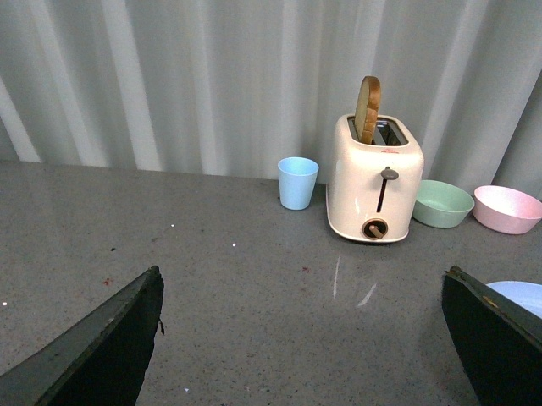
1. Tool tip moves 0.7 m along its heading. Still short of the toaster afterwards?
no
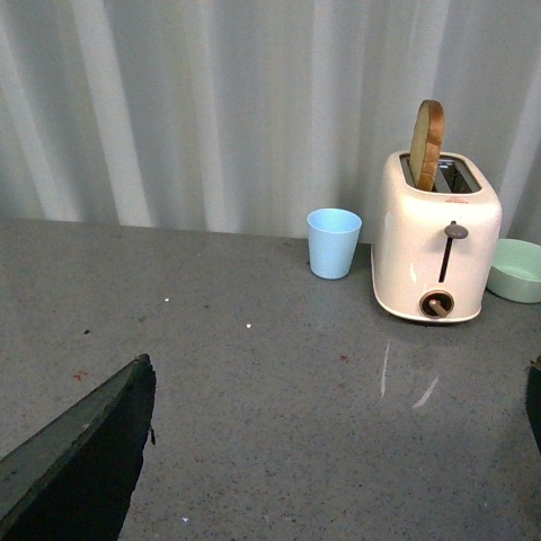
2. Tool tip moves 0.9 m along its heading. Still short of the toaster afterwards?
no
